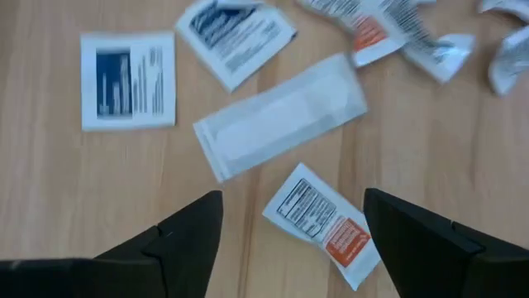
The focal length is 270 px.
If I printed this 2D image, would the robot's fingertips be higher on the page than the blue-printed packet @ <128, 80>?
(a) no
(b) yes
a

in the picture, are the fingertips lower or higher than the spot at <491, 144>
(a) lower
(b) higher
a

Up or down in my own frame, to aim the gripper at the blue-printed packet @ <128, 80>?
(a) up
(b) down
a

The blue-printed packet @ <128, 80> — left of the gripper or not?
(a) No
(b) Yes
b

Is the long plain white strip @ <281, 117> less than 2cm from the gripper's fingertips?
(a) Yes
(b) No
b

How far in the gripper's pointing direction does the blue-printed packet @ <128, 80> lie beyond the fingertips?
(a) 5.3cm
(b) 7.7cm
a

